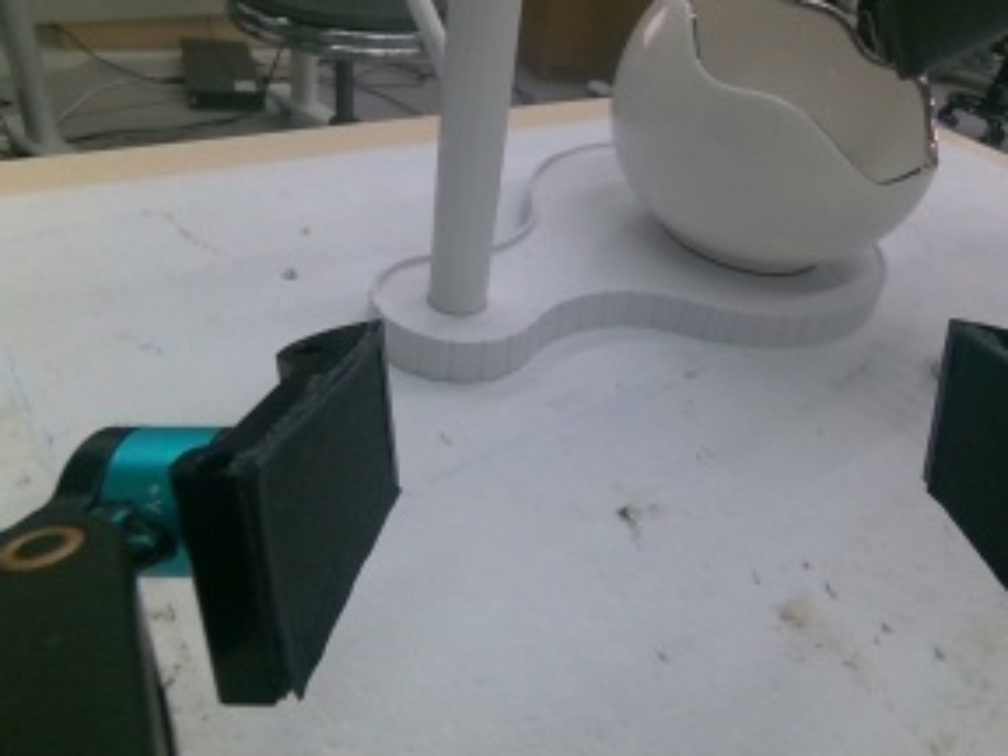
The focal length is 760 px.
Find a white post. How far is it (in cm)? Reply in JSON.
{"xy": [477, 113], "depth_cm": 21.8}
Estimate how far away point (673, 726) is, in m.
0.167
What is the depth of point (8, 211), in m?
0.277
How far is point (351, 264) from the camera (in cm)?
29.2
